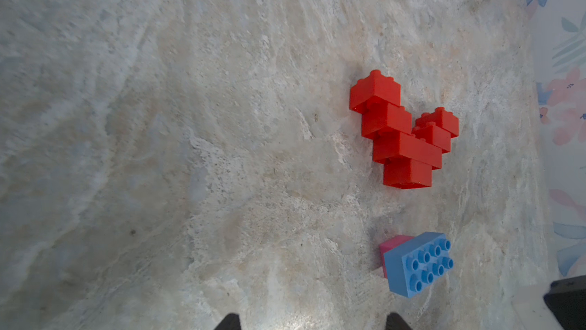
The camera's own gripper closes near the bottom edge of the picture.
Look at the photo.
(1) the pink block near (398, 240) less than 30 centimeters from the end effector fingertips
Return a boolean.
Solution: true
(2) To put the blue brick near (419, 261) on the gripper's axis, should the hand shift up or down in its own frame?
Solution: down
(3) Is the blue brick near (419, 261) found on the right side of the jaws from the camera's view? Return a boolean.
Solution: true
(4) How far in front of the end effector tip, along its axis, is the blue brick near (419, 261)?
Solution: 7.9 centimeters
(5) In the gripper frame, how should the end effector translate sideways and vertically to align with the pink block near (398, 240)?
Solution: 7.7 centimeters to the right; 4.7 centimeters down
